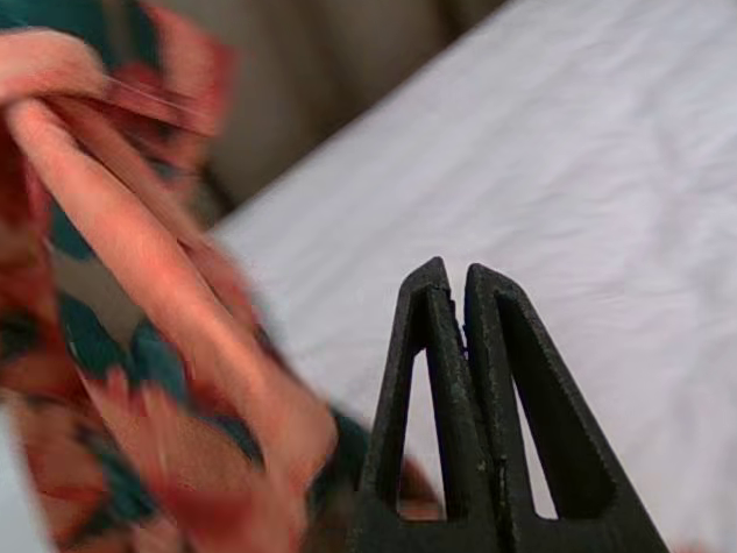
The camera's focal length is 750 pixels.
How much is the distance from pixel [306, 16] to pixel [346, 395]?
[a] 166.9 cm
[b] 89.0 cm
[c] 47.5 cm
b
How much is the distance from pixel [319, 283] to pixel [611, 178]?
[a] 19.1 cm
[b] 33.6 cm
b
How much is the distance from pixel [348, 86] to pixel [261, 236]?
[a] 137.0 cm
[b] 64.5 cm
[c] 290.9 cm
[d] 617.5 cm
b
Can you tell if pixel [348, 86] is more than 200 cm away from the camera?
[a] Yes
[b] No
b
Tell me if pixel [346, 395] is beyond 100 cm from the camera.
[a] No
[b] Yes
a
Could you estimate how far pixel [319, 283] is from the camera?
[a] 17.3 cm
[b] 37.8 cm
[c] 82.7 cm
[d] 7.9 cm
c
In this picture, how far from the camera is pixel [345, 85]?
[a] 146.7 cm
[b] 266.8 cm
a
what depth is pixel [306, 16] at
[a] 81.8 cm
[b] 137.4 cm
b
